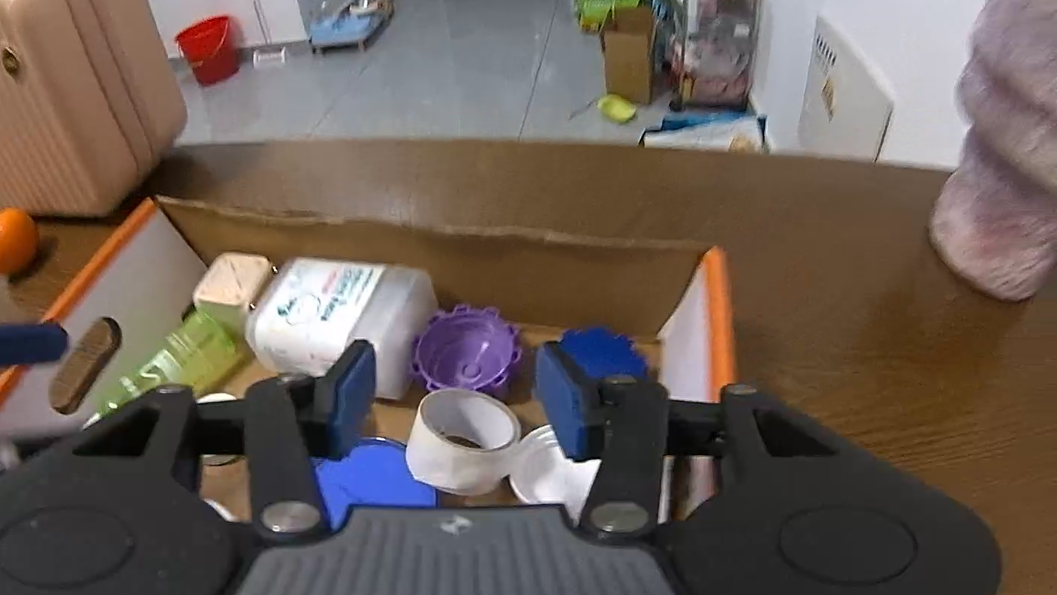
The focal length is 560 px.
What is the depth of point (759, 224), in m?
0.332
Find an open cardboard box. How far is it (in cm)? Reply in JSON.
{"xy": [427, 228], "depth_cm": 26.9}
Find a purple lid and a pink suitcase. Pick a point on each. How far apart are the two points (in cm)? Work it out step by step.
Purple lid: pixel (468, 352), depth ~ 26.3 cm
Pink suitcase: pixel (44, 78), depth ~ 33.8 cm
Gap across the image ~ 37.0 cm
Depth gap = 33.8 - 26.3 = 7.5 cm
Total distance = sqrt(gap across the image**2 + depth gap**2) = sqrt(37.0**2 + 7.5**2) = 37.8 cm
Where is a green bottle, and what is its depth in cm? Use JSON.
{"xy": [172, 363], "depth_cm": 26.7}
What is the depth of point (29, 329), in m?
0.169
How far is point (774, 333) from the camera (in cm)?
26.8
